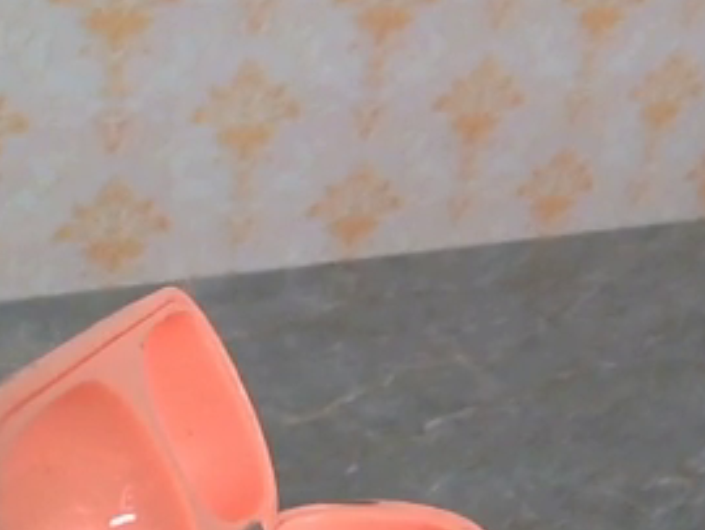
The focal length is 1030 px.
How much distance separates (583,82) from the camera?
0.633 metres

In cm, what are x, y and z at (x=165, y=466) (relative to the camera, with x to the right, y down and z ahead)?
(-1.4, 1.5, 7.7)

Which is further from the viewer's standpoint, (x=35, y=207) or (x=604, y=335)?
(x=604, y=335)

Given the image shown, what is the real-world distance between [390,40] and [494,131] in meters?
0.099

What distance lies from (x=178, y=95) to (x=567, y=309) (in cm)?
25.6

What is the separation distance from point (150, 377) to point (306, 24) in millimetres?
468

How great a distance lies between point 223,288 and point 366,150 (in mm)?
113

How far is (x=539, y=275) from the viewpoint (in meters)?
0.637

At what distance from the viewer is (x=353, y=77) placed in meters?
0.562

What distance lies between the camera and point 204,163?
549 millimetres

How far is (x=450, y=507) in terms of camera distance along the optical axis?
0.449m

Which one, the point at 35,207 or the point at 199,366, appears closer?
the point at 199,366

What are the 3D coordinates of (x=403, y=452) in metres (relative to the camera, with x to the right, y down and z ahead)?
(0.024, 0.088, 0.476)

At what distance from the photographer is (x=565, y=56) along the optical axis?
61.7 cm

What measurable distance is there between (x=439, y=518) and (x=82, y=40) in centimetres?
43.9

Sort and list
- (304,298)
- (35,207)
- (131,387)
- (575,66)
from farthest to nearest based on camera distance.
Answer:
(575,66) → (304,298) → (35,207) → (131,387)

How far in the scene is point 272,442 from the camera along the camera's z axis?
47.0cm

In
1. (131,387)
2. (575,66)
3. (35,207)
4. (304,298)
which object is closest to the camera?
(131,387)

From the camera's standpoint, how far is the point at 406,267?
624 mm

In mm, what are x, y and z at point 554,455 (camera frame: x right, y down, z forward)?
(97, 92, 489)

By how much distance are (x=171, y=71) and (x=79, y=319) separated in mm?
135

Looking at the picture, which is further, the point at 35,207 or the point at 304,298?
the point at 304,298

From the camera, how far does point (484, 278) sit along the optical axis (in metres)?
0.624
